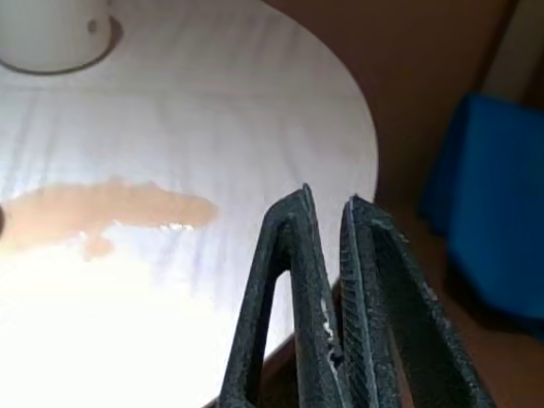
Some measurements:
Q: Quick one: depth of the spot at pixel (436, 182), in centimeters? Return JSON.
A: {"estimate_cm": 83.0}
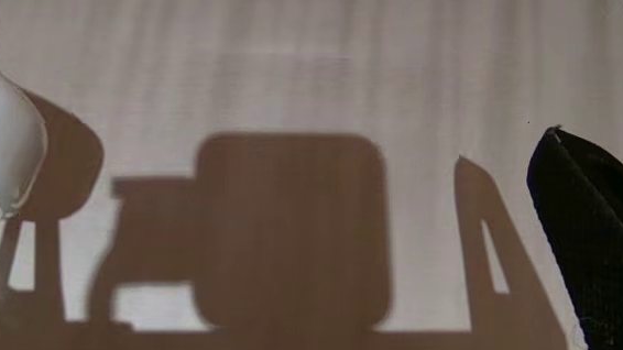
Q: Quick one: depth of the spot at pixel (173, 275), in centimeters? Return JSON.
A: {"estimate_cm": 16.2}
